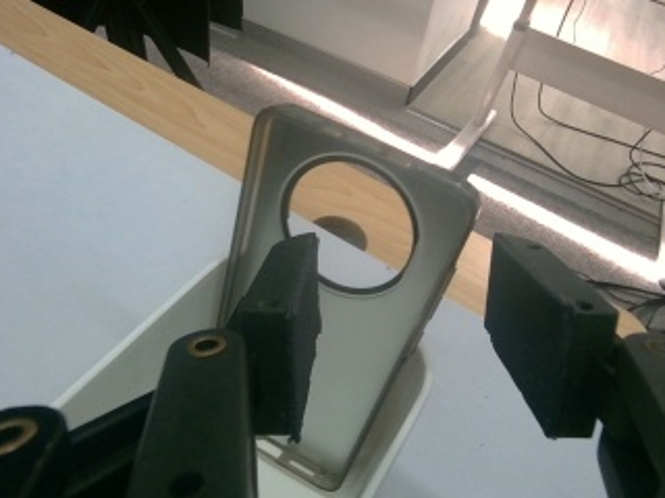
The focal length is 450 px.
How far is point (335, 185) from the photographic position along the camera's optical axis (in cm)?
40.5

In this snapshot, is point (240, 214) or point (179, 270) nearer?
point (240, 214)

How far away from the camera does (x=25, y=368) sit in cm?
24.6

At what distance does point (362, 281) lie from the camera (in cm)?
31.5

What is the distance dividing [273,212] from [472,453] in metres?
0.173

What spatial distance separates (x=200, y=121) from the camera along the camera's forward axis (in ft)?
1.446

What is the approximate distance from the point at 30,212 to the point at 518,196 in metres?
1.391

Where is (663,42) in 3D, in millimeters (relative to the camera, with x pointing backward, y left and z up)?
(-2457, -1911, 1194)

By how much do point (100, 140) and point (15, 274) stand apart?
5.40 inches

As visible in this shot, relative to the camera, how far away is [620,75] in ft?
4.338

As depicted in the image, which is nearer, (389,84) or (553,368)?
(553,368)

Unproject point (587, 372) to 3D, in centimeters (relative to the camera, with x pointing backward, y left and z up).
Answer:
(-7.1, -4.2, -2.0)

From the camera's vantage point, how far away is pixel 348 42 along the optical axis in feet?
5.457

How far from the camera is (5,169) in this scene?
1.105 feet

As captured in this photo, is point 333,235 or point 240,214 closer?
point 240,214

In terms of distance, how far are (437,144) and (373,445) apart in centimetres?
147.0

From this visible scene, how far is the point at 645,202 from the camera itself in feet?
4.989
